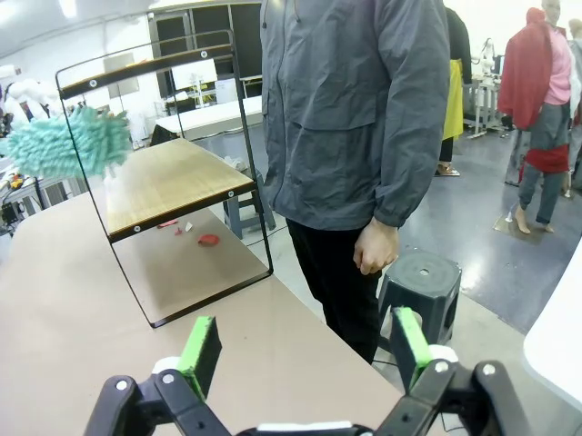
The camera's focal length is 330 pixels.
From where the picture was taken, point (359, 156) is about fifty-eight centimetres away.
For point (53, 252) versus point (534, 126), the deeper object is point (534, 126).
From the camera's viewpoint, the farther of point (188, 265) and point (57, 66) is point (57, 66).
